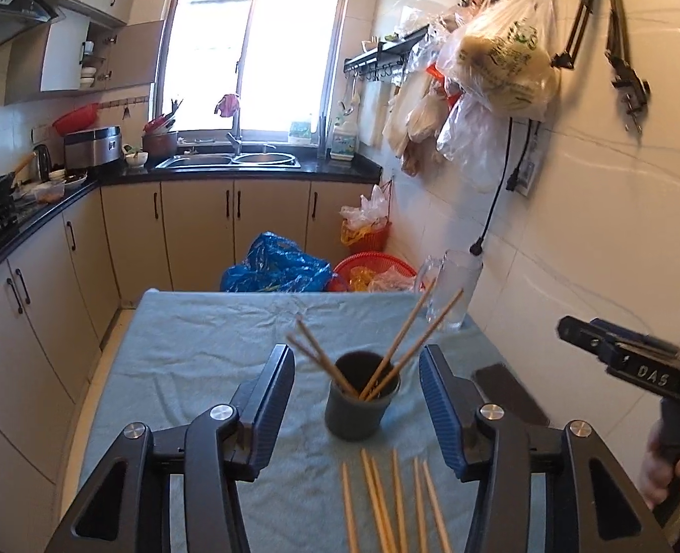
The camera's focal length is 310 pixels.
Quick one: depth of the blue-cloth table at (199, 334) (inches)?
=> 19.4
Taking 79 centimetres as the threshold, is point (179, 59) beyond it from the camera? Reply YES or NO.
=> YES
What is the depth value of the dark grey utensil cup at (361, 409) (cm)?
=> 32.3
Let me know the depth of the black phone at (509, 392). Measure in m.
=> 0.446
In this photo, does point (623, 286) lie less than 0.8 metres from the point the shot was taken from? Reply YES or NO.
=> YES
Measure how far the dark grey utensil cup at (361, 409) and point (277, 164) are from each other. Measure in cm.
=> 139.5
